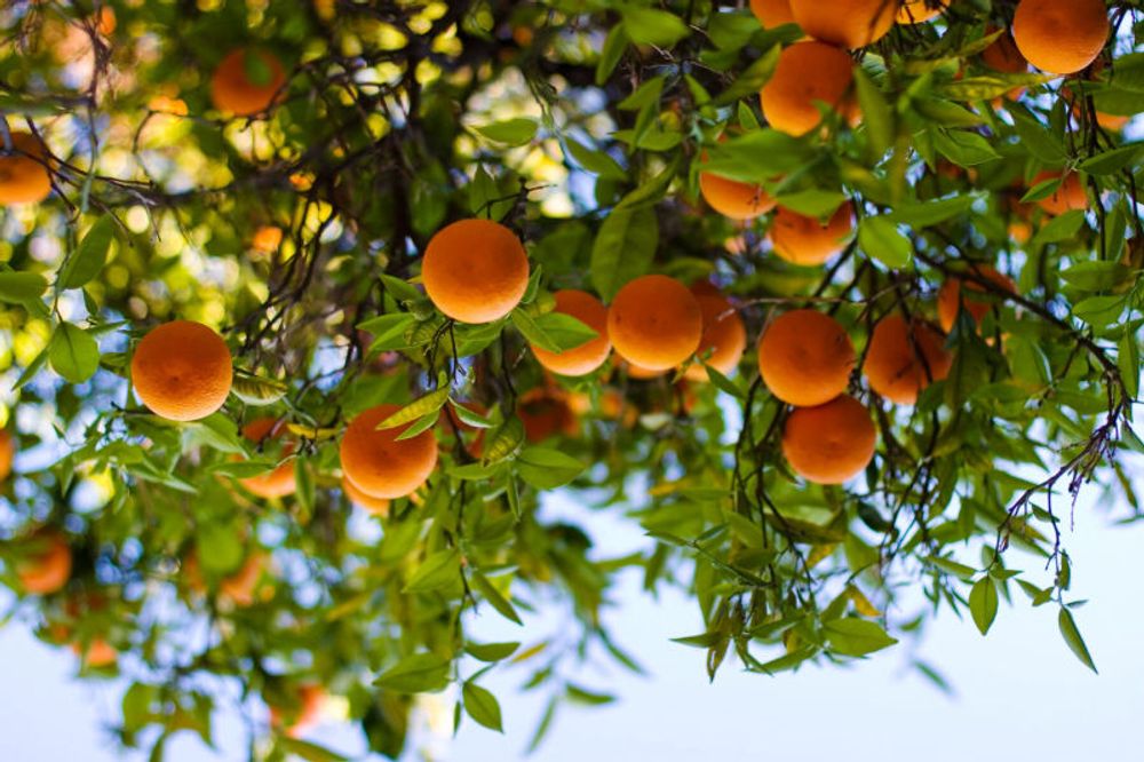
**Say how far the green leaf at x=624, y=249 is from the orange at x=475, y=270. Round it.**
20 centimetres

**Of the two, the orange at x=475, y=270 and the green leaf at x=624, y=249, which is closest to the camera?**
the orange

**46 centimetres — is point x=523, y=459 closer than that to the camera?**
no

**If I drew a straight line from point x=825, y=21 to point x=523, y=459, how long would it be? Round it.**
38 centimetres

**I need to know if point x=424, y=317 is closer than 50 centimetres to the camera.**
no

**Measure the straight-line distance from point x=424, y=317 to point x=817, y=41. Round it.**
30 centimetres

